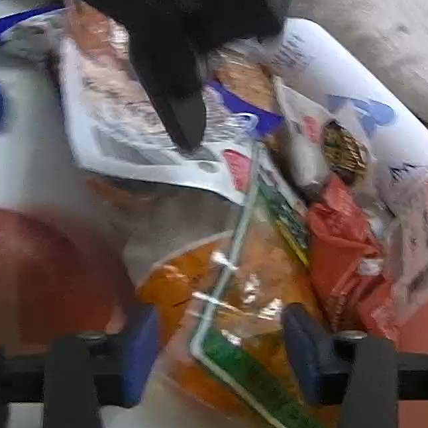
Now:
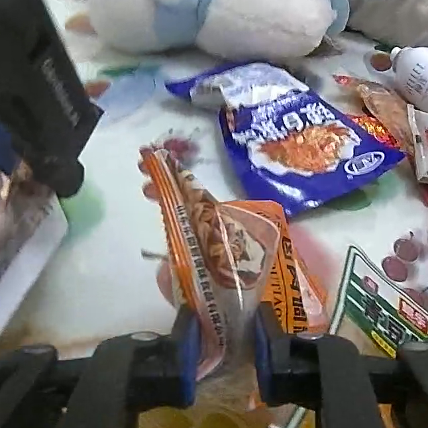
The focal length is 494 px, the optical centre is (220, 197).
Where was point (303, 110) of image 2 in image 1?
hidden
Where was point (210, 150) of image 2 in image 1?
[7, 111]
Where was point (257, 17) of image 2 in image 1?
out of view
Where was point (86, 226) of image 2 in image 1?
out of view
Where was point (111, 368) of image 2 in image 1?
on the gripper
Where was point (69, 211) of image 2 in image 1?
out of view
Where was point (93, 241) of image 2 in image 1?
out of view
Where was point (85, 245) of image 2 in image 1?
out of view
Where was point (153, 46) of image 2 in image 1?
out of view
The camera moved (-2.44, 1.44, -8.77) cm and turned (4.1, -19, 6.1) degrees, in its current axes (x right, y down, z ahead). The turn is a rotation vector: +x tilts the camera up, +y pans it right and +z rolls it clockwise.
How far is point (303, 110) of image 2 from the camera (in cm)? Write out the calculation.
Same point in image 1: hidden, so can't triangulate
Estimated depth ≈ 37.5 cm
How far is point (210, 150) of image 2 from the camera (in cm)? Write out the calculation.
Same point in image 1: (7, 111)
Lens distortion: too large to triangulate
Estimated depth ≈ 36.3 cm
